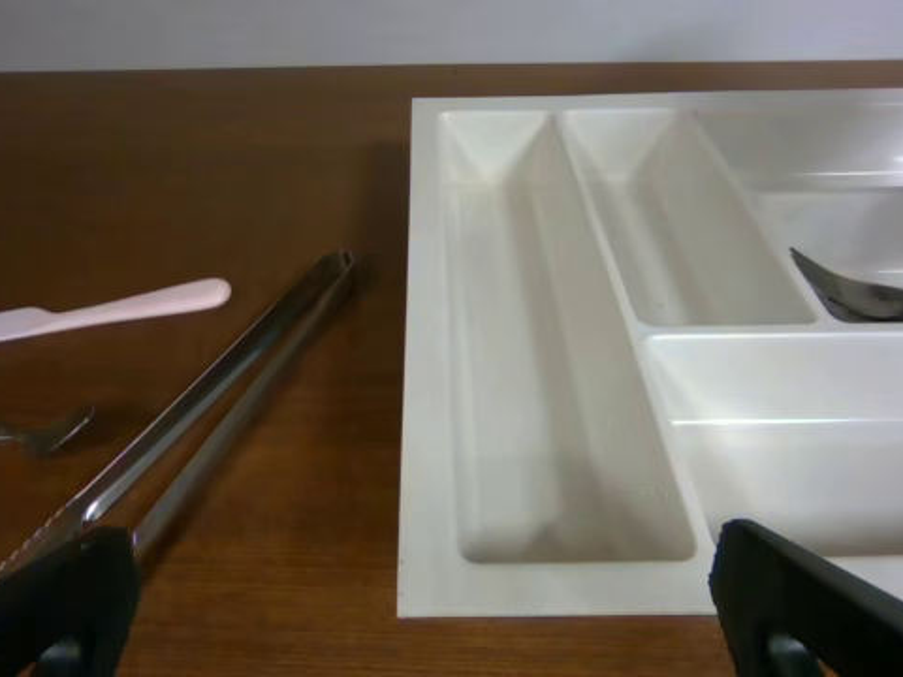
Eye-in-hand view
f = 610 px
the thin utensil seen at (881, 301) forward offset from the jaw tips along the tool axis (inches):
9.0
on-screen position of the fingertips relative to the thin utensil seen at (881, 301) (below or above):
below
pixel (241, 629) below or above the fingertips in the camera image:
below
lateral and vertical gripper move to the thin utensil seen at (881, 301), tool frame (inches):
right 9.5, then down 2.0
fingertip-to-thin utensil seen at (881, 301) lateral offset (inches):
right 9.5
